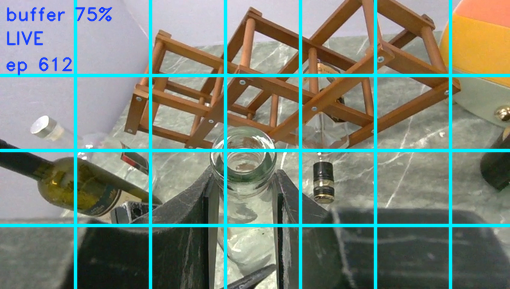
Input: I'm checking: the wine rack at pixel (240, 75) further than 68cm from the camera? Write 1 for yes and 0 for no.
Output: 0
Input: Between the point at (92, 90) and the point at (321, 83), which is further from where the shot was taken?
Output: The point at (92, 90).
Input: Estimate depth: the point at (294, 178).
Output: 47.5cm.
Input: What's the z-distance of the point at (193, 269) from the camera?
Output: 8.6cm.
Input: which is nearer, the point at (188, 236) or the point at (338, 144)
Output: The point at (188, 236).
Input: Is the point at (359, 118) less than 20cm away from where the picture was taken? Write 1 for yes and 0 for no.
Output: 0
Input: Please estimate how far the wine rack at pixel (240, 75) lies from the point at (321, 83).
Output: 16.4cm.
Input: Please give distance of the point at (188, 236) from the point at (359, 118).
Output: 34.2cm.
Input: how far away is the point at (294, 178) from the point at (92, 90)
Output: 58.6cm.
